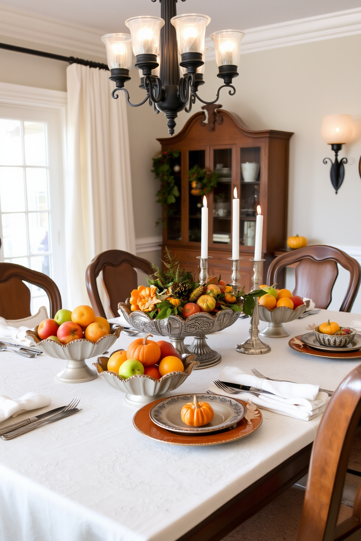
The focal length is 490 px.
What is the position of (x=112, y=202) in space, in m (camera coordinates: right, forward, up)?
(-0.58, 4.19, 0.59)

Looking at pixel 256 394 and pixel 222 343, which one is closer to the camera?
pixel 256 394

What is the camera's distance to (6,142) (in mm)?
3590

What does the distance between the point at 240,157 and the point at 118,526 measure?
350 centimetres

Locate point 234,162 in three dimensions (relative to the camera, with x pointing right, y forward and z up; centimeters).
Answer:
(44, 396, 88)

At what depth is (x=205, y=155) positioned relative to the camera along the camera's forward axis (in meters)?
4.16

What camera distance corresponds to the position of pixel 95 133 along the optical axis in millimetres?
3990

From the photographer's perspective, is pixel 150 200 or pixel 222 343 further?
pixel 150 200

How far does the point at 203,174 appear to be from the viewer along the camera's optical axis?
4098 millimetres

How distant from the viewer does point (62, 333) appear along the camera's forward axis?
1353 millimetres

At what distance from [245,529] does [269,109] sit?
359 centimetres

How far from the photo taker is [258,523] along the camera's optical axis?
3.77 feet

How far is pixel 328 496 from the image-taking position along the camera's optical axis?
799 mm

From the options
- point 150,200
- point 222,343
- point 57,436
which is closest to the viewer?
point 57,436

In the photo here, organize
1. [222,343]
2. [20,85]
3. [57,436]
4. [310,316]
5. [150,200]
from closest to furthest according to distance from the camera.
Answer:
1. [57,436]
2. [222,343]
3. [310,316]
4. [20,85]
5. [150,200]

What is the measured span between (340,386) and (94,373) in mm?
817

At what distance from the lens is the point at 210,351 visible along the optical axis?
1.57 m

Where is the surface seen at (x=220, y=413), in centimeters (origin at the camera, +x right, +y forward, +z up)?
(9, 108, -32)

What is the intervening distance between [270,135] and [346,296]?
1835mm

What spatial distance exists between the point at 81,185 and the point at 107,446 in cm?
325

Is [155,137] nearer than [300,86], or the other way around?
[300,86]

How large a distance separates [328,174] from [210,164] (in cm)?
97

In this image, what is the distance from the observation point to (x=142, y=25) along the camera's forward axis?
171 centimetres
